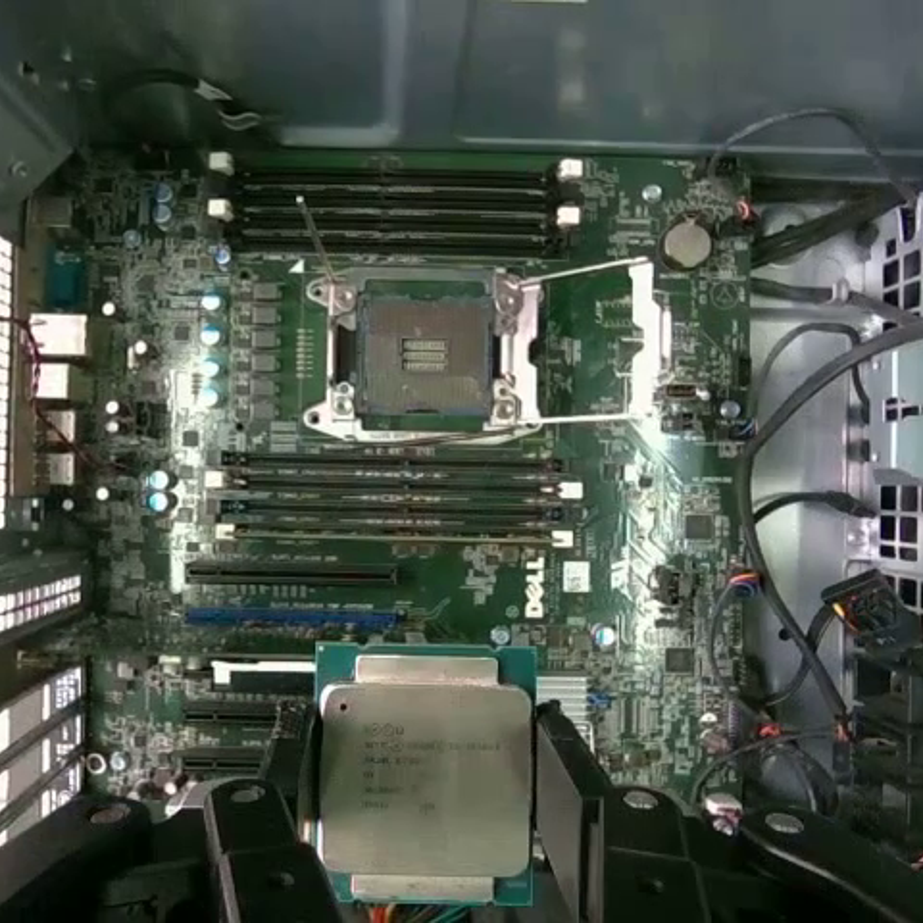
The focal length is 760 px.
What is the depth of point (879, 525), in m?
0.339
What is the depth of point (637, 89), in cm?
28.5
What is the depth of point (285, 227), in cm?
33.5
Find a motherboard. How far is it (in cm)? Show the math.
Position in the image: (420, 399)
Endpoints: (75, 477), (730, 465)
Span in the image = √((730 − 75)² + (477 − 465)²) = 655 px
True span ≈ 28.7 cm
Depth = focal length × true span / span in the image = 760 × 28.7 / 655 = 33.3 cm
